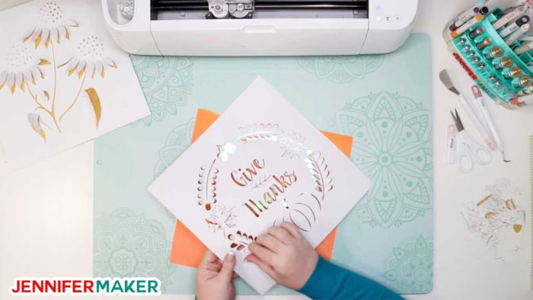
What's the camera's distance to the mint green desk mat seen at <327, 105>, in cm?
104.7 centimetres.
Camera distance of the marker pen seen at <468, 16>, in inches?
38.7 inches.
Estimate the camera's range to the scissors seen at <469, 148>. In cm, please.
104.9 centimetres.
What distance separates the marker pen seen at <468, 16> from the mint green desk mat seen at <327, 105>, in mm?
283 millimetres.
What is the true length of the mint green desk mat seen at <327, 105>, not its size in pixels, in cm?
60.7 centimetres.
